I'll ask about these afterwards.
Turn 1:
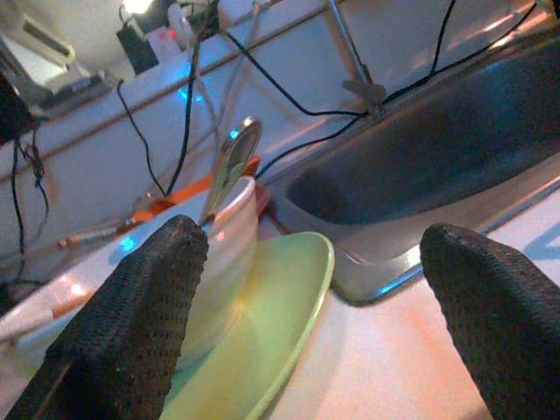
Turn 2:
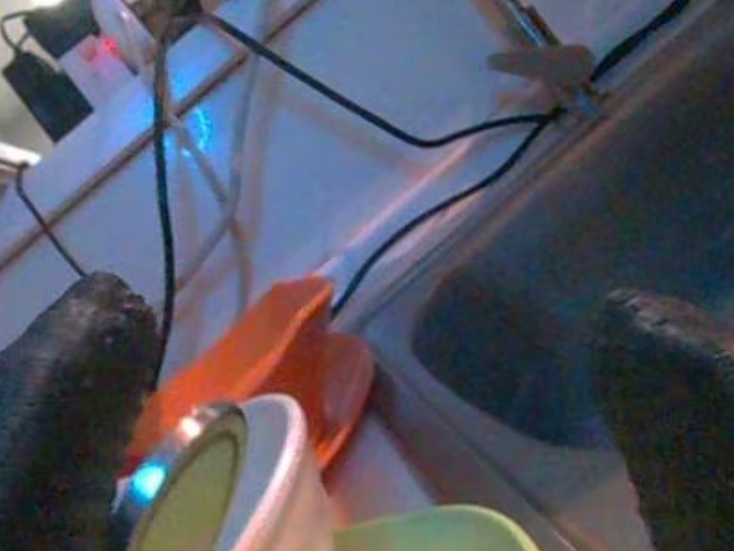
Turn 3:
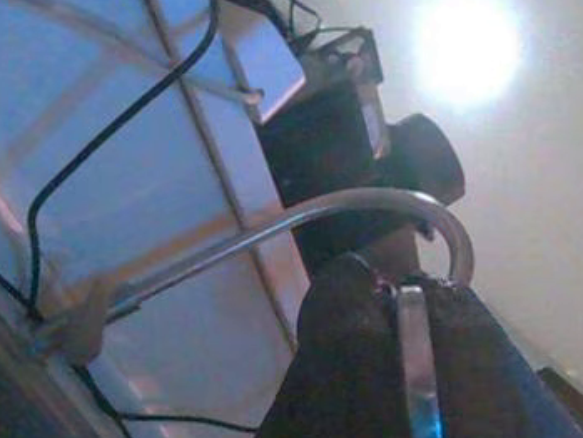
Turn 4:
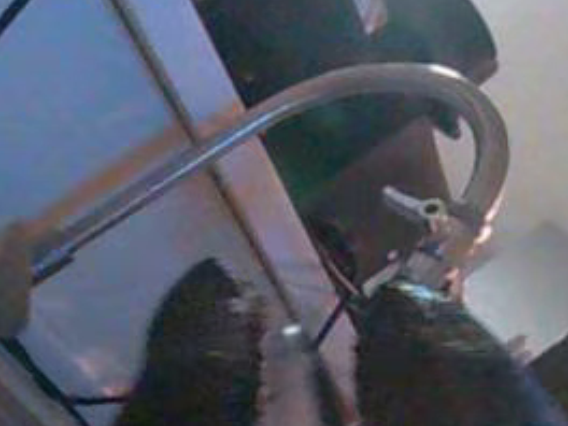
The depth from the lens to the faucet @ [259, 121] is 538 mm.
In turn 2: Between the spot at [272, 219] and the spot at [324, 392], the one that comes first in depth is the spot at [324, 392].
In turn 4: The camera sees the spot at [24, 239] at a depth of 482 mm.
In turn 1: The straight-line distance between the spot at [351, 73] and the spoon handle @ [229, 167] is 503 mm.
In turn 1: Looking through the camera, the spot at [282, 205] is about 401 mm away.
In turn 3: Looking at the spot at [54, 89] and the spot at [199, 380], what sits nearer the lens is the spot at [54, 89].
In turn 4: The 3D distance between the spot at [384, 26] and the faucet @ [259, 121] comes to 233 mm.
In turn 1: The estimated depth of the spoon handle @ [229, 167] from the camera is 164 mm.
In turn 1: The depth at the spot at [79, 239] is 558 mm.
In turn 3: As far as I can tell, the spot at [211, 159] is 563 mm from the camera.
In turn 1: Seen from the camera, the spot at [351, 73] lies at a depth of 598 mm.
